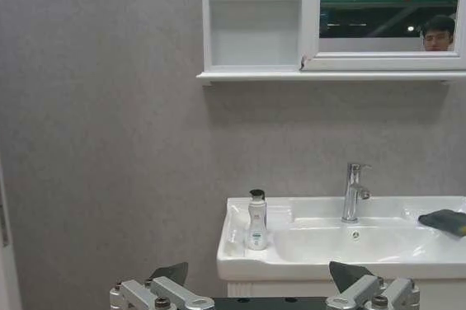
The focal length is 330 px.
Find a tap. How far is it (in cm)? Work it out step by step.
Pixel: (355, 190)
Edges: (354, 221), (360, 163)
Apparent size = √((360 − 354)² + (221 − 163)²) = 58 px
Real size ≈ 17.5 cm
Depth = focal length × real size ÷ apparent size = 330 × 17.5 ÷ 58 = 99.6 cm
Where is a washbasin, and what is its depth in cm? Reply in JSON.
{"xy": [310, 236], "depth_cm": 91.4}
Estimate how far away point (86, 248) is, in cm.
105.3
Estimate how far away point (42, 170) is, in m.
1.004
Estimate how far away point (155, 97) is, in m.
0.964
